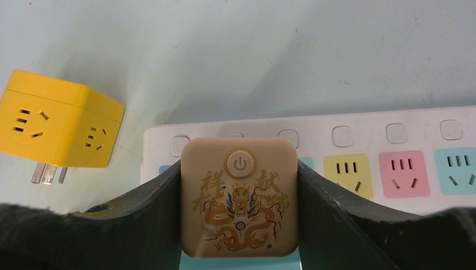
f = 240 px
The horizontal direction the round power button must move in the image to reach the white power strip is right.
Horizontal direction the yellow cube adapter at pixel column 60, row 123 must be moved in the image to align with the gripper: right.
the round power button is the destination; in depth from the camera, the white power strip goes closer
